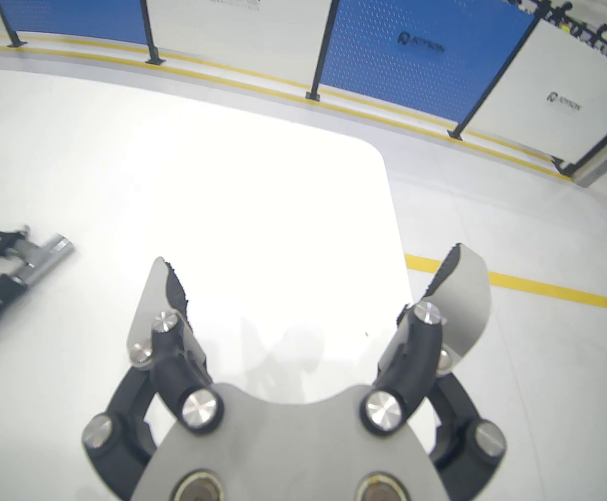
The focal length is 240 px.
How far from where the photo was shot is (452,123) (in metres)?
2.313

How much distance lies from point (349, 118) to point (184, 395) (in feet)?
7.787

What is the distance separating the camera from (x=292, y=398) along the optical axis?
7.63 inches

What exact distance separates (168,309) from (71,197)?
27.3 centimetres

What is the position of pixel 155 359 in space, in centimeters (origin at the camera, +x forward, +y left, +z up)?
(7.2, 4.5, -3.4)

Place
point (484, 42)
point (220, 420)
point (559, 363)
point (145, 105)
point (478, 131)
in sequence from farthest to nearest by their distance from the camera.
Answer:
1. point (478, 131)
2. point (484, 42)
3. point (559, 363)
4. point (145, 105)
5. point (220, 420)

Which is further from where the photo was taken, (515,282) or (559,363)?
(515,282)

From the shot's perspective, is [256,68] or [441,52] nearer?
[441,52]

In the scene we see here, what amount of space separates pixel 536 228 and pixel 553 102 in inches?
45.68

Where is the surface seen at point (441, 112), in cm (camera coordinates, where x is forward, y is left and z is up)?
(218.8, -127.0, 126.3)

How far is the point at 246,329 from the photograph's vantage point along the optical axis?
21.6 centimetres

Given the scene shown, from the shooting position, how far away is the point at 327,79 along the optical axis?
2128 millimetres

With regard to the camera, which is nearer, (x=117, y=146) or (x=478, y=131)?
(x=117, y=146)

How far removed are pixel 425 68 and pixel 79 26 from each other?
2992mm

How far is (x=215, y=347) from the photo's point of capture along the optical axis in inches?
7.95

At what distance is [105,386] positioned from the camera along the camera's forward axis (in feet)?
0.553

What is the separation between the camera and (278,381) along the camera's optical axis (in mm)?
199

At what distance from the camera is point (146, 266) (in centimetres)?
22.6

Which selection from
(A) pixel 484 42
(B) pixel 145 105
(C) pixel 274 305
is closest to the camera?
(C) pixel 274 305

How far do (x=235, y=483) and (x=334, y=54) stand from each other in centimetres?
256.8

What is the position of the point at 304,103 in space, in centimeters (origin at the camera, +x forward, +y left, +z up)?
(208.5, -1.4, 128.9)

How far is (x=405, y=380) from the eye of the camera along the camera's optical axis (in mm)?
67

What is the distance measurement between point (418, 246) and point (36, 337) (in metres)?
1.509
